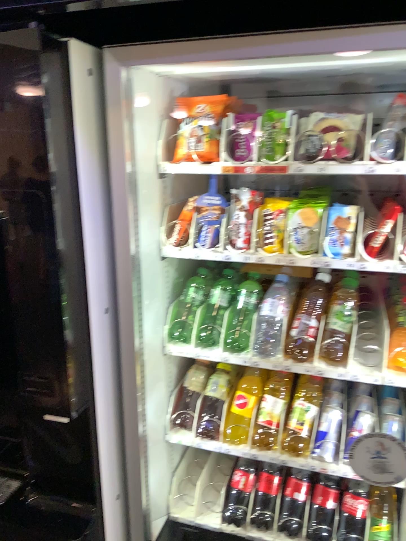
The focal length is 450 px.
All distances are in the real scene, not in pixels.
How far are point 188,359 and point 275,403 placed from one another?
28cm

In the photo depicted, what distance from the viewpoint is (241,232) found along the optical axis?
1.10m

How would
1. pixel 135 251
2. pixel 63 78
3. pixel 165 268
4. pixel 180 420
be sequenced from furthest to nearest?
pixel 180 420 → pixel 165 268 → pixel 135 251 → pixel 63 78

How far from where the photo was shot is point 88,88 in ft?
3.06

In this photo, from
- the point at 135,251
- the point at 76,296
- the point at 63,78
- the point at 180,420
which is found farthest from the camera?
the point at 180,420

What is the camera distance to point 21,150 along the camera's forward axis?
2.80 feet

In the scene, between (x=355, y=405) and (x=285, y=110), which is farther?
(x=355, y=405)

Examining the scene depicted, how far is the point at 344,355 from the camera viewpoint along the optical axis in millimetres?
1381

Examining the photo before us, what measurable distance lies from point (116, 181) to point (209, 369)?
2.14 feet

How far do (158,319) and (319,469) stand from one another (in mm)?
580

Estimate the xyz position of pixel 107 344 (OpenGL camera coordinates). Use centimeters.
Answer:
(-23, -20, -111)

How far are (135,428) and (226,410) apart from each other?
27 centimetres

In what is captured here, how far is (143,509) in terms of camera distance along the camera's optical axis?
1.19 metres

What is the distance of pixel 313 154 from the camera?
871mm

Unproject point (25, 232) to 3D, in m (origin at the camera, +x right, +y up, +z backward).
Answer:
(-0.35, 0.06, -0.89)

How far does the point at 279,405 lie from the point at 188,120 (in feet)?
2.56

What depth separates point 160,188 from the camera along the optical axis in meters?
1.12

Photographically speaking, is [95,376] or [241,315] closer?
[95,376]

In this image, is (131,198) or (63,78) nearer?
(63,78)

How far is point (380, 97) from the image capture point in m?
1.18

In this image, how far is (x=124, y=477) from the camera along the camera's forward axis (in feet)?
3.73

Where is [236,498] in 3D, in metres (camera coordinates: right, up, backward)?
(0.11, -0.72, -1.38)

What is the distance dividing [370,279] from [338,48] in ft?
2.72
